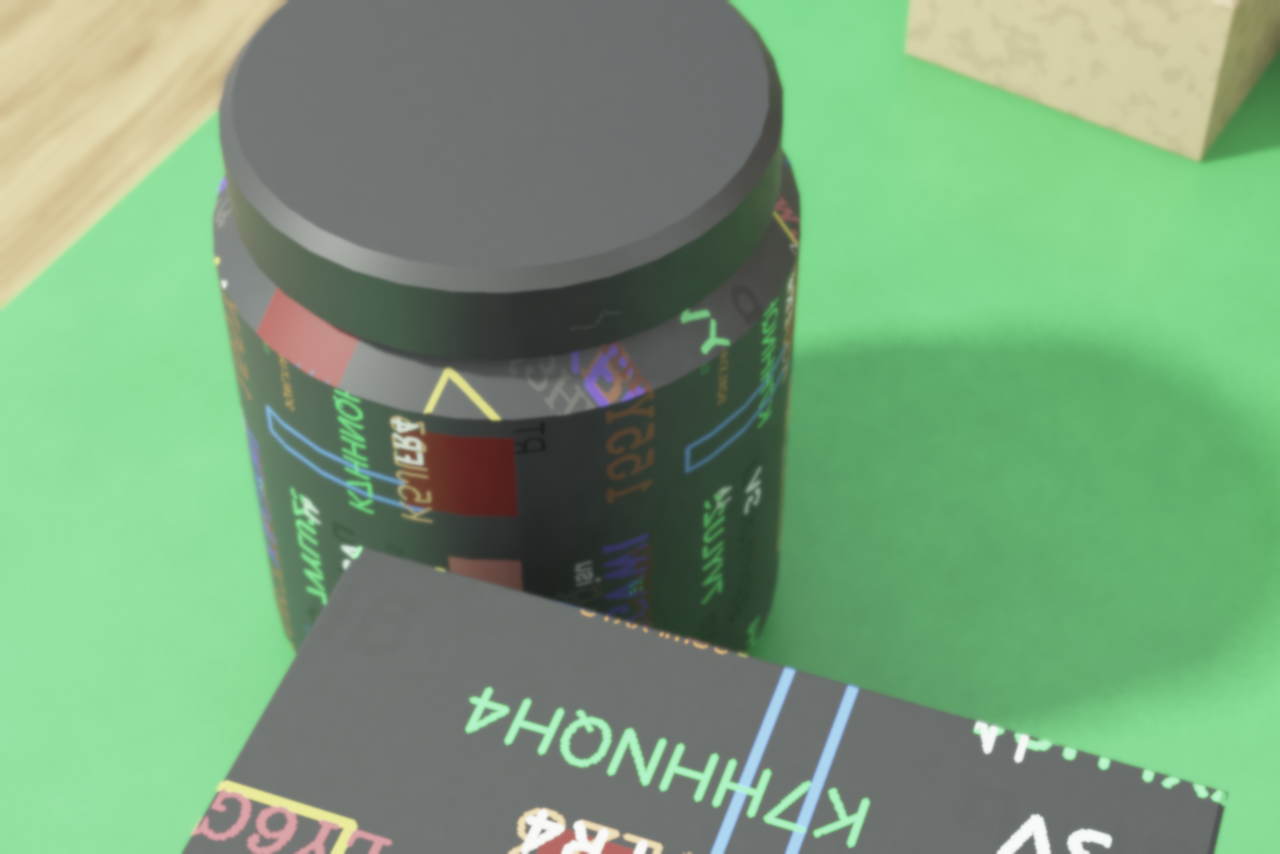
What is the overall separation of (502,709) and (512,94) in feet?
0.255

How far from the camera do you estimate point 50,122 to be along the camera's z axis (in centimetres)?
168.2

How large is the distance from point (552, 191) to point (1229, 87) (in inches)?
7.57

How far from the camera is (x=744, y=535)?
1.064 feet

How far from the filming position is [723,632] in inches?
13.18

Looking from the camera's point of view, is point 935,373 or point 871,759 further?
point 935,373

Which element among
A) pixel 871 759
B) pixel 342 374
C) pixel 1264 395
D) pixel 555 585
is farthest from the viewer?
pixel 1264 395

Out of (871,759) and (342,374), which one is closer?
(871,759)

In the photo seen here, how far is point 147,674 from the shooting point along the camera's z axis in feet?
1.158

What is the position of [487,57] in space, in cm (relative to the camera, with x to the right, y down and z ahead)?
(-1.9, -4.7, 29.9)

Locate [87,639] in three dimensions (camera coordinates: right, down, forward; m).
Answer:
(-0.083, 0.032, 0.357)

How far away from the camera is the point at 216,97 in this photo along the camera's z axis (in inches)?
66.99

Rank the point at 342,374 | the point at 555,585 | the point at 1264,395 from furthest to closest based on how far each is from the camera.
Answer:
the point at 1264,395 → the point at 555,585 → the point at 342,374

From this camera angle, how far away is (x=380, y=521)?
0.991ft

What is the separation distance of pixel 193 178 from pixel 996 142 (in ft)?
0.484

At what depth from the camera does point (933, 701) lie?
35.0 centimetres

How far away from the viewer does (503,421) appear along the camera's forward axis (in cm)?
28.4

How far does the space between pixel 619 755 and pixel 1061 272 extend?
0.589ft

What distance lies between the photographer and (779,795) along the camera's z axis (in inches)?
10.22

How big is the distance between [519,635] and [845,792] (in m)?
0.043

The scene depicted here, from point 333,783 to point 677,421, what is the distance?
6.4cm

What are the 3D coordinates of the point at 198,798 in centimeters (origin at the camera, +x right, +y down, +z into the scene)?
(-6.3, 5.3, 33.8)
